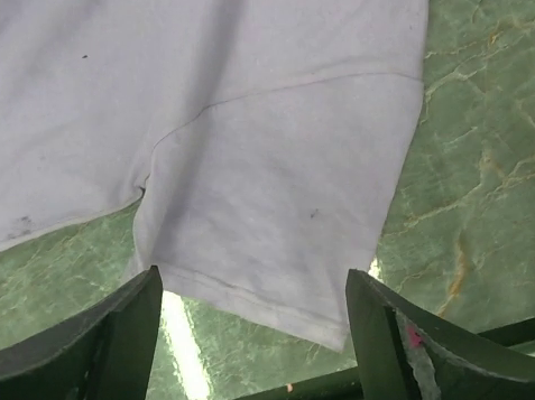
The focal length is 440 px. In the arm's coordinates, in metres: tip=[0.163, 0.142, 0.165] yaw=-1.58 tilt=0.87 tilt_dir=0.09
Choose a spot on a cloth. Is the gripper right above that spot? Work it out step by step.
Cloth: at (242, 89)
Going straight down, the gripper lands at: (282, 251)
Offset right in the image ≈ -0.026 m
Offset up in the image ≈ 0.114 m
Image right, in the arm's axes = (cos(yaw), sin(yaw)) = (cos(-1.58), sin(-1.58)) = (-0.009, -1.000)
Image up, in the arm's axes = (-sin(yaw), cos(yaw)) = (1.000, -0.009)
Move = offset right * image right + offset up * image up = -0.026 * (-0.009, -1.000) + 0.114 * (1.000, -0.009) = (0.114, 0.025) m
New position = tip + move = (0.163, 0.142) + (0.114, 0.025) = (0.277, 0.167) m
Length of the move = sqrt(0.114^2 + 0.025^2) = 0.117 m
Lined up (within 0.02 m)? 0.117 >= 0.02, so no
